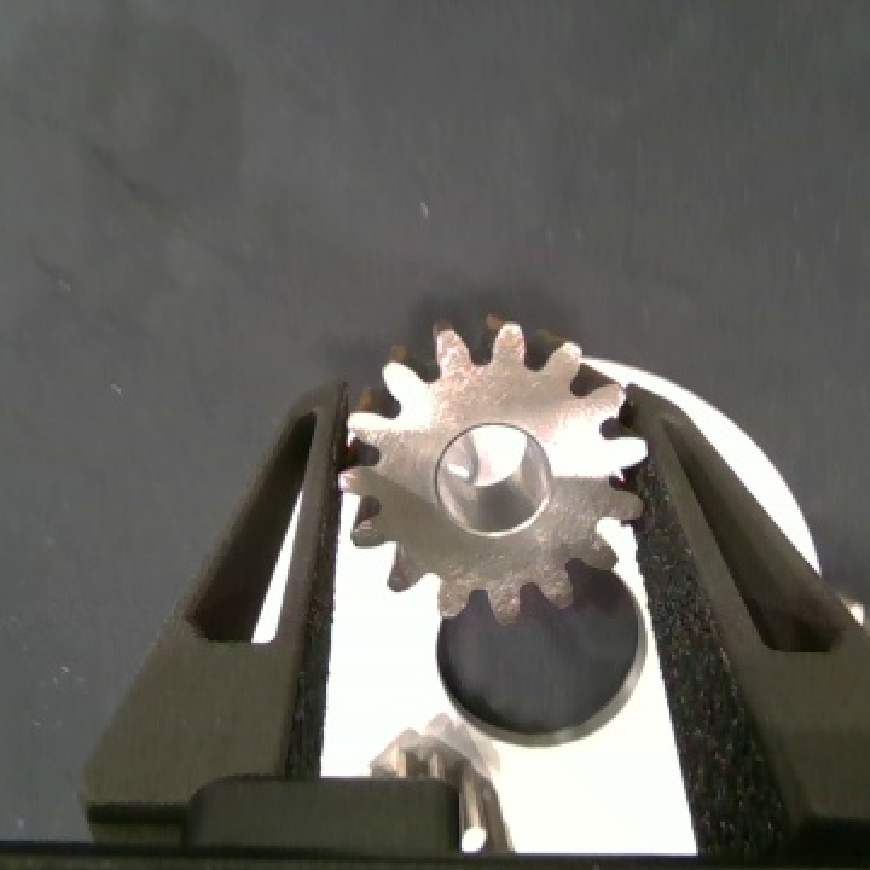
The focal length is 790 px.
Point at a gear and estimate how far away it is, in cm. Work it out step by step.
Position in the image: (503, 414)
Endpoints: (479, 587), (512, 324)
Apparent size = sqrt((512 - 479)^2 + (587 - 324)^2) = 265 px
True size ≈ 3.8 cm
Depth = focal length * true size / apparent size = 790 * 3.8 / 265 = 11.3 cm
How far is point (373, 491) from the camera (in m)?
0.110
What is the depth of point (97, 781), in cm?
6.5
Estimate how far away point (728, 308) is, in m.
0.189
